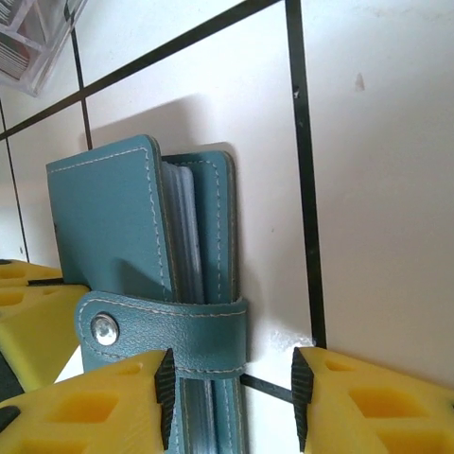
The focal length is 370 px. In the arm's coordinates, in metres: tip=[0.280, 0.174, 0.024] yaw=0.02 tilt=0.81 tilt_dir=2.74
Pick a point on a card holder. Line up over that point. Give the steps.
Card holder: pixel (116, 218)
Spot straight below the gripper: (269, 348)
Gap right in the image ≈ -0.043 m
Gap up in the image ≈ 0.036 m
Image right, in the arm's axes = (cos(yaw), sin(yaw)) = (cos(0.02), sin(0.02)) = (1.000, 0.020)
Image up, in the arm's axes = (-sin(yaw), cos(yaw)) = (-0.020, 1.000)
Move = gap right · image right + gap up · image up = -0.043 · (1.000, 0.020) + 0.036 · (-0.020, 1.000) = (-0.044, 0.035) m
Goal = tip + move = (0.280, 0.174) + (-0.044, 0.035) = (0.236, 0.209) m
Distance to move = √((-0.044)² + 0.035²) = 0.056 m
Lined up to begin with (within 0.02 m)? 0.056 ≥ 0.02, so no
